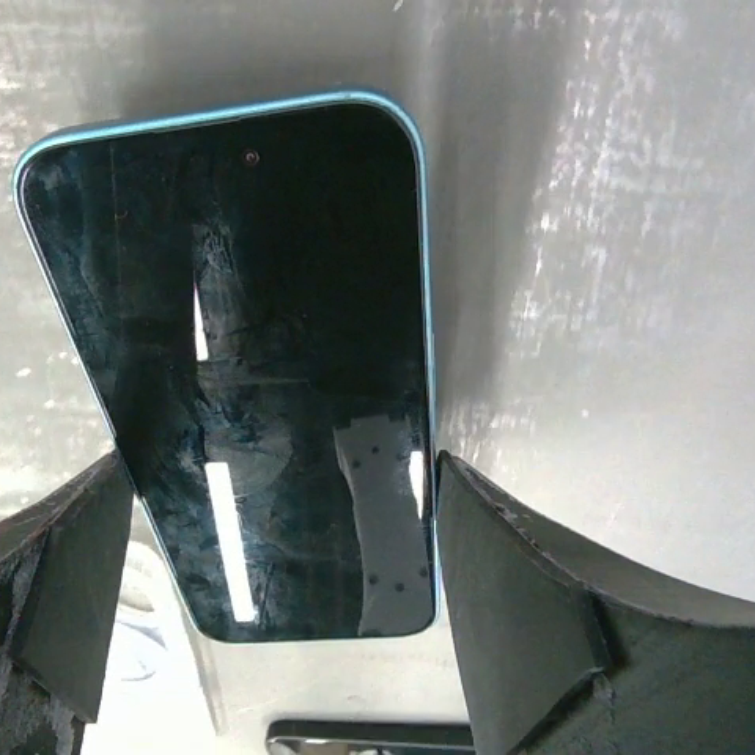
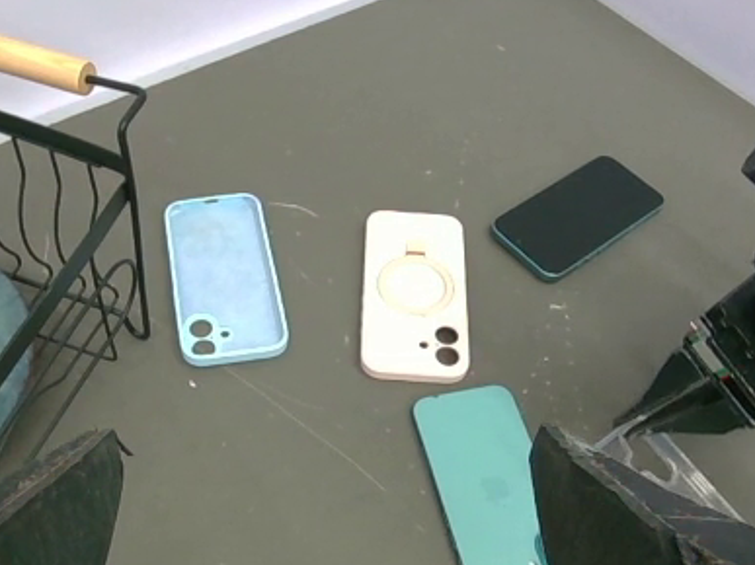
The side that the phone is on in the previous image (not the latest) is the left.
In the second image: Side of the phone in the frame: right.
